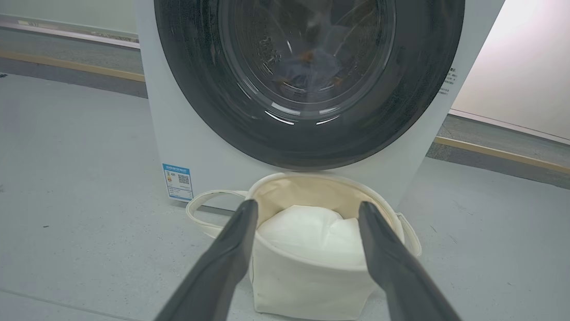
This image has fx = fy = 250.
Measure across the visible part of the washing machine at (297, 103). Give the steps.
True size ≈ 59.7 cm
Edges: (149, 103), (451, 103)
Size in the image = 451 - 149 = 302 px
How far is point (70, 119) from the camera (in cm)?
92.3
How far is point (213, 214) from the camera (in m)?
0.680
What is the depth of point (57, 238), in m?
0.540
